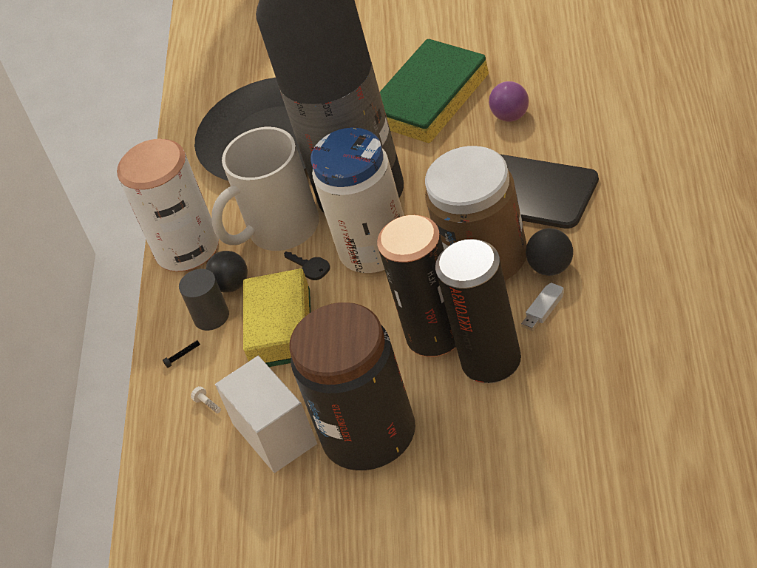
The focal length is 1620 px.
- estimated 3D distance, the jar at 355,194 to the can at 479,310 (centimetres): 18
- dist the surface at 639,558 to the box at 266,413 (centimetres): 33
- viewer distance to the surface at 387,315 (centimetres): 148
- the jar at 355,194 depth from viewpoint (centimetres): 143
